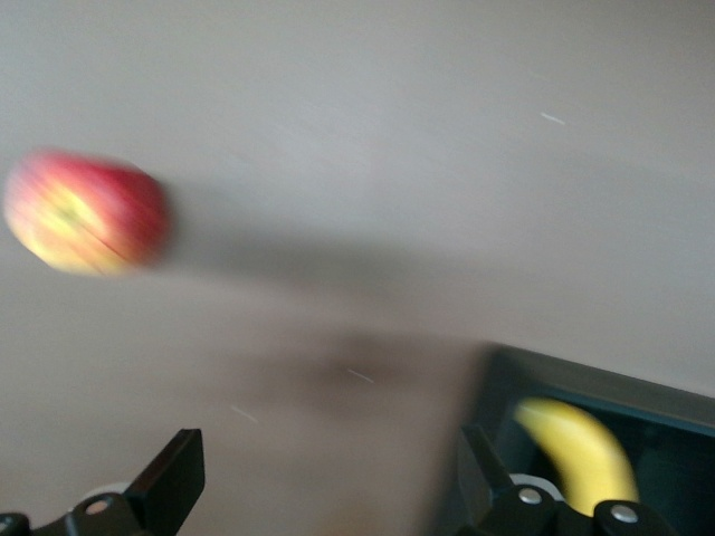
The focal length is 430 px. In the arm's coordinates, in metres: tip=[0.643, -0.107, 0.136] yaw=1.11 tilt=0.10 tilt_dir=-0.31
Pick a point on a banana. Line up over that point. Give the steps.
Banana: pixel (587, 455)
Where the gripper would land: (343, 324)
Offset right in the image ≈ 0.155 m
Offset up in the image ≈ -0.078 m
Image right, in the arm's axes = (cos(yaw), sin(yaw)) = (cos(1.11), sin(1.11)) = (0.445, 0.896)
Image up, in the arm's axes = (-sin(yaw), cos(yaw)) = (-0.896, 0.445)
Move = offset right × image right + offset up × image up = 0.155 × (0.445, 0.896) + (-0.078) × (-0.896, 0.445) = (0.139, 0.104) m
New position = tip + move = (0.643, -0.107) + (0.139, 0.104) = (0.782, -0.003) m
Length of the move = √(0.139² + 0.104²) = 0.174 m
Lined up already (within 0.02 m)? 0.174 ≥ 0.02, so no
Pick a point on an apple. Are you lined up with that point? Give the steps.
Apple: pixel (91, 214)
Where the gripper would land: (343, 324)
Offset right in the image ≈ -0.132 m
Offset up in the image ≈ 0.082 m
Image right, in the arm's axes = (cos(yaw), sin(yaw)) = (cos(1.11), sin(1.11)) = (0.445, 0.896)
Image up, in the arm's axes = (-sin(yaw), cos(yaw)) = (-0.896, 0.445)
Move = offset right × image right + offset up × image up = -0.132 × (0.445, 0.896) + 0.082 × (-0.896, 0.445) = (-0.132, -0.082) m
New position = tip + move = (0.643, -0.107) + (-0.132, -0.082) = (0.511, -0.189) m
Length of the move = √((-0.132)² + (-0.082)²) = 0.155 m
Lined up (within 0.02 m)? 0.155 ≥ 0.02, so no
